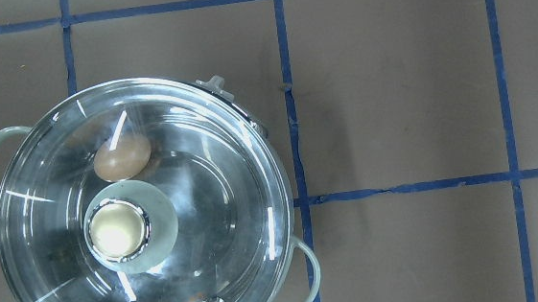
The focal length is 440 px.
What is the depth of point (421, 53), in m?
0.493
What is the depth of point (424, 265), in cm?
48.7
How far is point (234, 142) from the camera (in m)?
0.377
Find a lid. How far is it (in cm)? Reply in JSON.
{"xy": [211, 198], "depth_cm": 44.6}
